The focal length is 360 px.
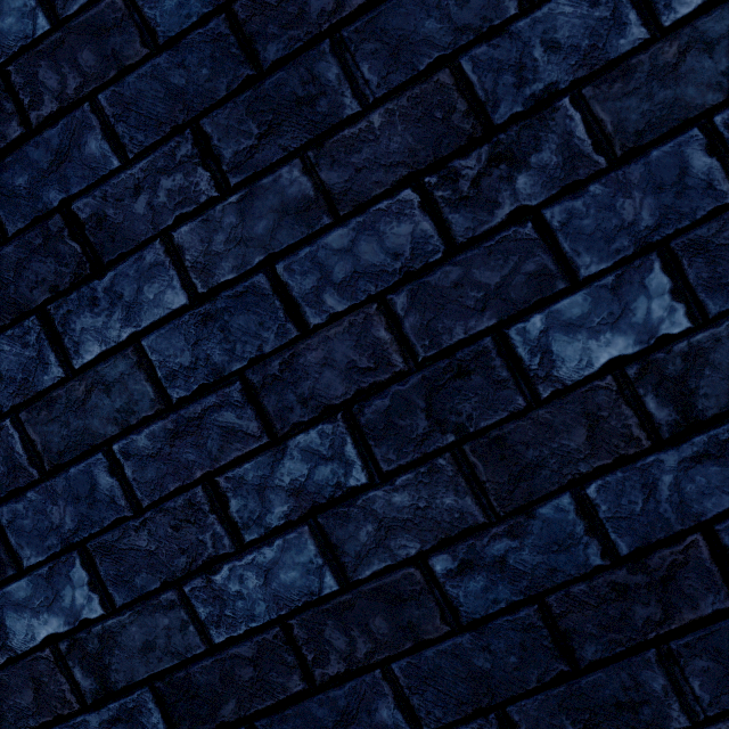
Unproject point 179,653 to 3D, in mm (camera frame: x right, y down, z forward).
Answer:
(-451, 704, 888)

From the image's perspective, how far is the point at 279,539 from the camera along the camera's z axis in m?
0.85

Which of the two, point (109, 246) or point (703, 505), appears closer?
point (703, 505)

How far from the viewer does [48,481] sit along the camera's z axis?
91cm

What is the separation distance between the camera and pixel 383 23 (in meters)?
0.80

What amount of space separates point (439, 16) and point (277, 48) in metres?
0.36

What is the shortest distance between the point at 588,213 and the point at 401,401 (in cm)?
56

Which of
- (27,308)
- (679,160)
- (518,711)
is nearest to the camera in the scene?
(679,160)

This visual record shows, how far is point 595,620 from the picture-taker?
2.58 ft

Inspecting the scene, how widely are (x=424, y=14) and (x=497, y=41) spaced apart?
0.17 metres

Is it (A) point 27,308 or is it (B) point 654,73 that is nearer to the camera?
(B) point 654,73

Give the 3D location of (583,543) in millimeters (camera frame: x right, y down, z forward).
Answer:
(472, 386, 785)

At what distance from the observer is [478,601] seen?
2.66ft

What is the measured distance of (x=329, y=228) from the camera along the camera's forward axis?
2.70 feet

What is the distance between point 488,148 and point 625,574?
0.96 meters

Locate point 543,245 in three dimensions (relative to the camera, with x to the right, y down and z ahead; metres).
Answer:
(0.38, -0.25, 0.78)

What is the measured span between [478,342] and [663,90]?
0.63 m

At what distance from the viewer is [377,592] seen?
834 millimetres

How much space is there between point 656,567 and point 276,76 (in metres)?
1.36

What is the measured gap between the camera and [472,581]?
31.9 inches

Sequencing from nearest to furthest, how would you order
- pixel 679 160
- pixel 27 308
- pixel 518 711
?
pixel 679 160 → pixel 518 711 → pixel 27 308

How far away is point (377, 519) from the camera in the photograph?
2.72 ft

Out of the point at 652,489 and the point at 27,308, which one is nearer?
the point at 652,489
